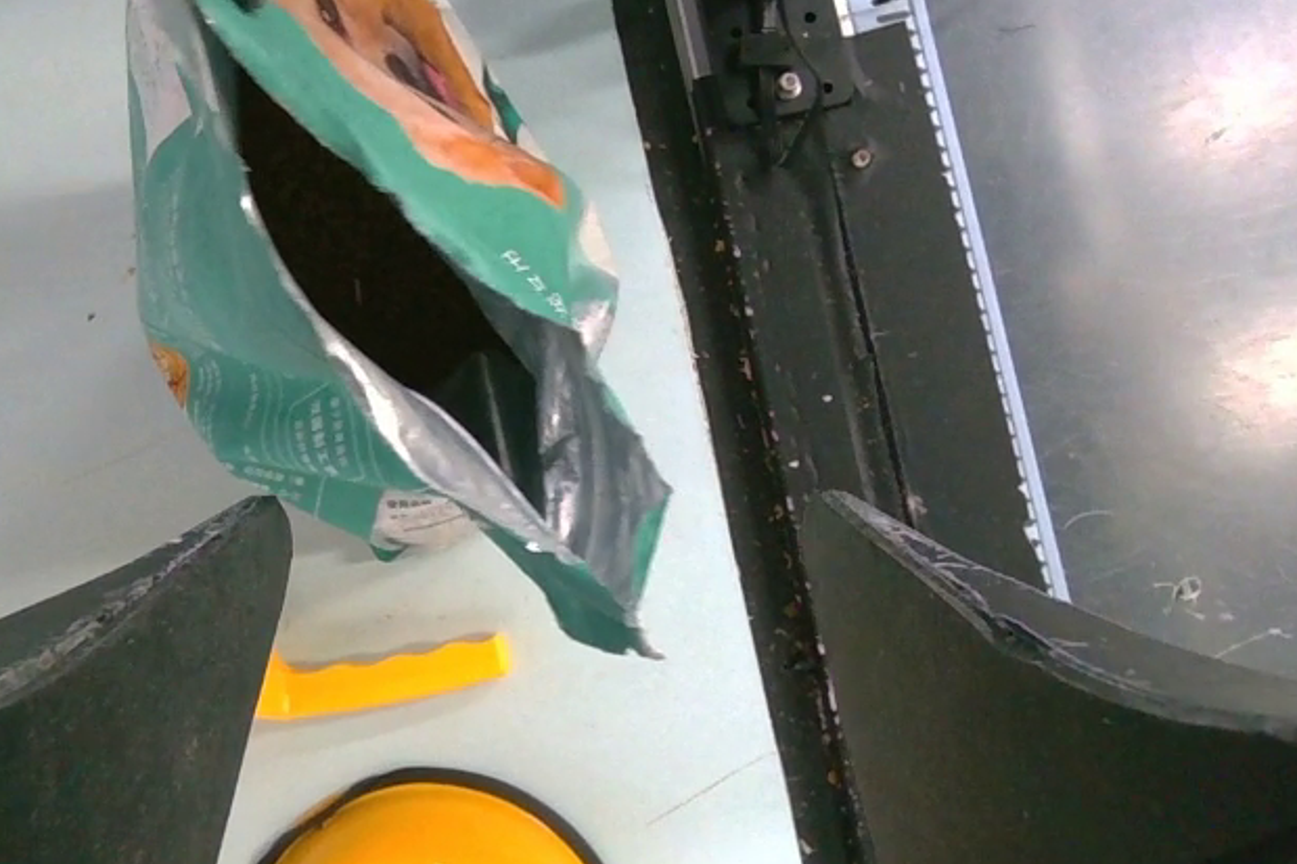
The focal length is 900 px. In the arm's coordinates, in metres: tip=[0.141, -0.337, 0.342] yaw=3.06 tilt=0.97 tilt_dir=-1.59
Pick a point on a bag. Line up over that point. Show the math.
Bag: at (413, 185)
Going straight down, the gripper lands at: (544, 508)
Offset right in the image ≈ -0.023 m
Offset up in the image ≈ 0.056 m
Image right, in the arm's axes = (cos(yaw), sin(yaw)) = (cos(3.06), sin(3.06)) = (-0.997, 0.082)
Image up, in the arm's axes = (-sin(yaw), cos(yaw)) = (-0.082, -0.997)
Move = offset right * image right + offset up * image up = -0.023 * (-0.997, 0.082) + 0.056 * (-0.082, -0.997) = (0.018, -0.058) m
Goal = tip + move = (0.141, -0.337) + (0.018, -0.058) = (0.159, -0.395) m
Length of the move = sqrt(0.018^2 + (-0.058)^2) = 0.061 m
Lined up before the move (within 0.02 m)? 0.061 >= 0.02, so no
